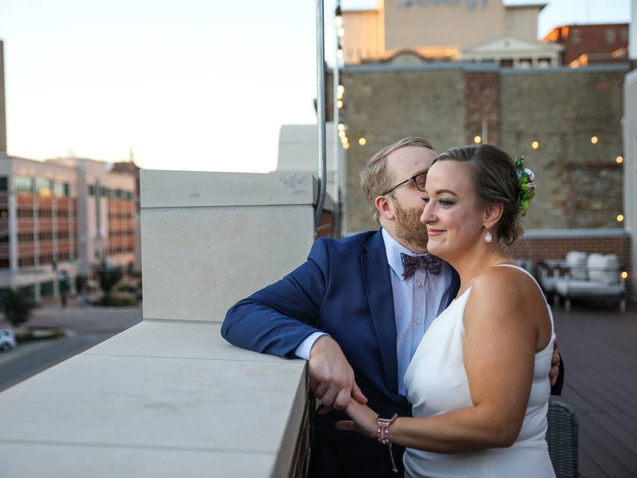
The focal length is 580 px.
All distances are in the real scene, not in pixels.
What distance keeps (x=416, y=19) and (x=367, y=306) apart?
142ft

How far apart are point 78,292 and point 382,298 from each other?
76.8 meters

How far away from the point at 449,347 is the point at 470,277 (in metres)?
0.24

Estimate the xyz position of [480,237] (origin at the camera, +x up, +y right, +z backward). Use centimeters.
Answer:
(0, 46, -167)

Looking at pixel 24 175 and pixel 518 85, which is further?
pixel 24 175

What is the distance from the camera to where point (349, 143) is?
1623 centimetres

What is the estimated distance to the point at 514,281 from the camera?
146cm

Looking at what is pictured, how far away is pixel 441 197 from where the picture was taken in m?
1.66

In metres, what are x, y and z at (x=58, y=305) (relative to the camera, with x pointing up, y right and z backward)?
(-7.78, -30.58, -68.28)

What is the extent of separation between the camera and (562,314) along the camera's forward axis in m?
9.40

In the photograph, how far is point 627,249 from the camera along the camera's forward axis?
39.8ft

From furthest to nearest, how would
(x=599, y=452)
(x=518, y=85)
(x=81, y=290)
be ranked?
(x=81, y=290), (x=518, y=85), (x=599, y=452)

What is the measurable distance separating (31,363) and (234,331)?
141ft

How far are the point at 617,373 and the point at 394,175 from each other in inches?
180

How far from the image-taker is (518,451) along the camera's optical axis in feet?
5.13

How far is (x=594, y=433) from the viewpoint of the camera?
398 cm

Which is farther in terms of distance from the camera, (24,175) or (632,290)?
(24,175)

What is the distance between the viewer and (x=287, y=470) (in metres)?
1.00

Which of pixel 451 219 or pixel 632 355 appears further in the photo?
pixel 632 355

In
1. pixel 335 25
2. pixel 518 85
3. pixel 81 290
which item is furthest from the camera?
pixel 81 290

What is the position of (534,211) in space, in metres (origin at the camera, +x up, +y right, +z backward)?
(0.72, 5.73, -15.59)

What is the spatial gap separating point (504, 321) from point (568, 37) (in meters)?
46.0

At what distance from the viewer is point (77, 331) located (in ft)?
166
